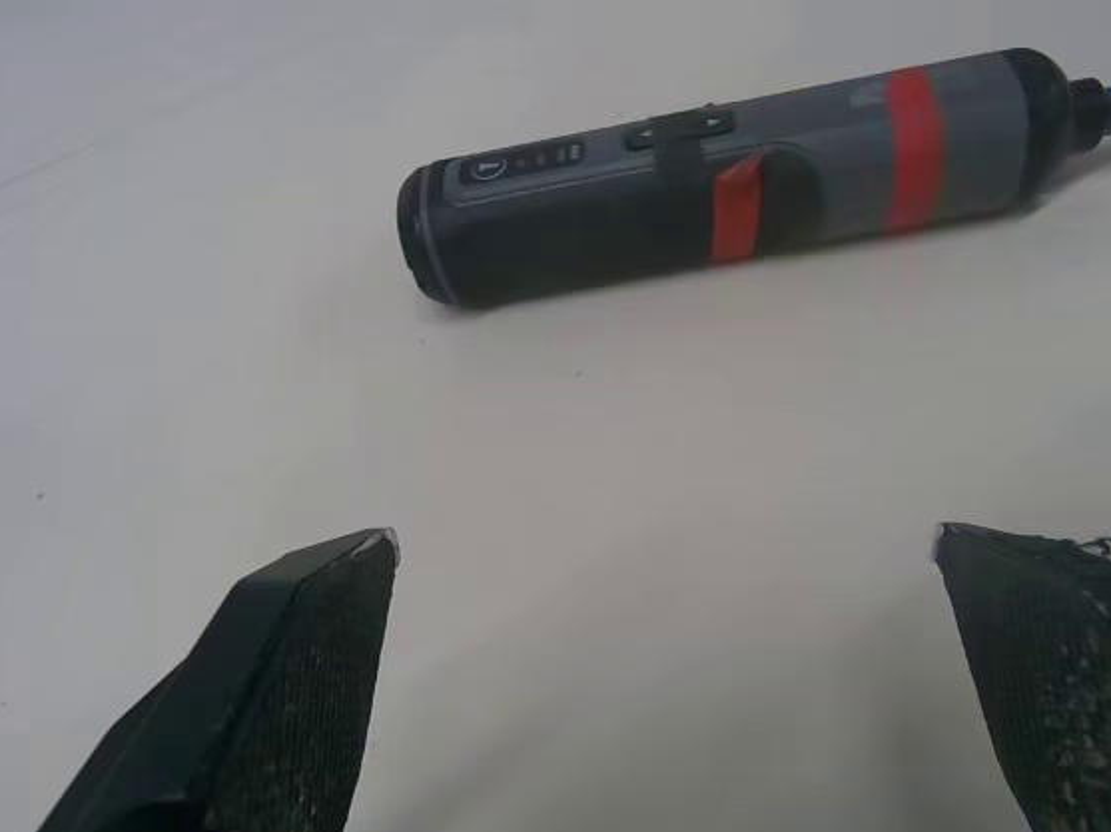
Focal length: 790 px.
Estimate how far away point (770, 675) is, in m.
0.109
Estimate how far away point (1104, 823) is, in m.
0.068
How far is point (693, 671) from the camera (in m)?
0.113
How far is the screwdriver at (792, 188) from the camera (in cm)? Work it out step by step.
Real span ≈ 3.2 cm
Edges: (775, 96), (803, 247)
Span in the image = √((803 - 775)² + (247 - 96)²) = 154 px
Depth = focal length × real span / span in the image = 790 × 3.2 / 154 = 16.4 cm
